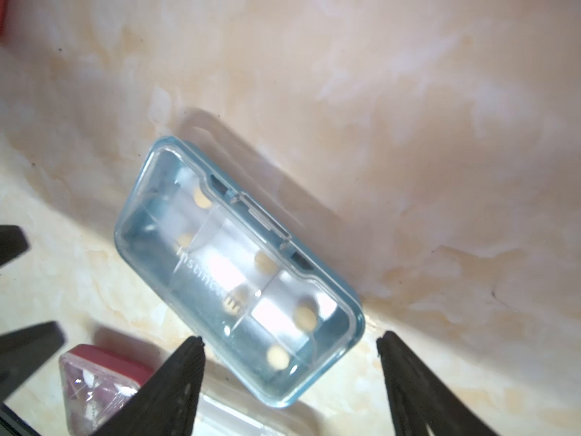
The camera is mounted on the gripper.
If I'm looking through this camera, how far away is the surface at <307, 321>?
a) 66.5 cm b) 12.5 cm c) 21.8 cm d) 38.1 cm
b) 12.5 cm
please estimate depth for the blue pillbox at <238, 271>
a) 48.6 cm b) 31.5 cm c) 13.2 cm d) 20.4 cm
c) 13.2 cm
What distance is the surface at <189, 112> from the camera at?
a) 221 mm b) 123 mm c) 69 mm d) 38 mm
b) 123 mm
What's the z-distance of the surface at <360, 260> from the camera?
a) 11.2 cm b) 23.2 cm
a) 11.2 cm
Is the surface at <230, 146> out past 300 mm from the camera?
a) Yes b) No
b) No
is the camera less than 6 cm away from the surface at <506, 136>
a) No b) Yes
a) No
